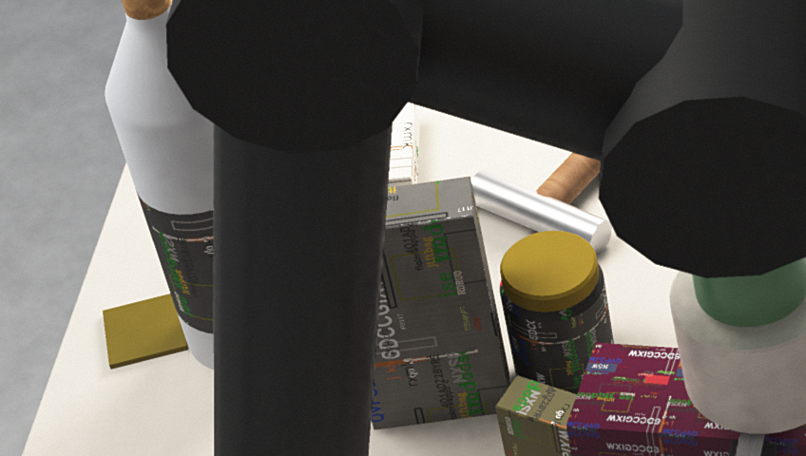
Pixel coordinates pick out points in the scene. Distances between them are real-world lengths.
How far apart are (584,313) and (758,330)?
0.386 m

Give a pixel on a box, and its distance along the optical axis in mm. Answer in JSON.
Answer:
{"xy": [436, 311], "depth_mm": 1466}

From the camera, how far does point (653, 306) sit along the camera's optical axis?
1.583m

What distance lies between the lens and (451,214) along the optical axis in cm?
141.3

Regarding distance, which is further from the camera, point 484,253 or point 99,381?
point 99,381

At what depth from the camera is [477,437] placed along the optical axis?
152.3 cm

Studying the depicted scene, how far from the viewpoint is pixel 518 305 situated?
148.5 centimetres

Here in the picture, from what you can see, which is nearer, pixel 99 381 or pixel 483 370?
pixel 483 370

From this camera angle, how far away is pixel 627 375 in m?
1.214

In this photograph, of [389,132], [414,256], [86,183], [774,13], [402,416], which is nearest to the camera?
[774,13]

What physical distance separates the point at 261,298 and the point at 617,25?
232 mm

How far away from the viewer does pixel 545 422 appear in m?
1.419

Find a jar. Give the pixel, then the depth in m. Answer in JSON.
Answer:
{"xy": [553, 307], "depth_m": 1.473}

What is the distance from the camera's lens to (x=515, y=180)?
169.8 cm

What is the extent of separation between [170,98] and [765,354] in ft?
1.615

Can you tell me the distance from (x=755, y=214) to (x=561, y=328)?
49.1 cm

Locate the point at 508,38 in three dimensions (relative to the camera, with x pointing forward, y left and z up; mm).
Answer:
(980, -45, 81)

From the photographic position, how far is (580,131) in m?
1.003

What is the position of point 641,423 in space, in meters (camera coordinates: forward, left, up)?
(1.183, -0.123, -0.101)
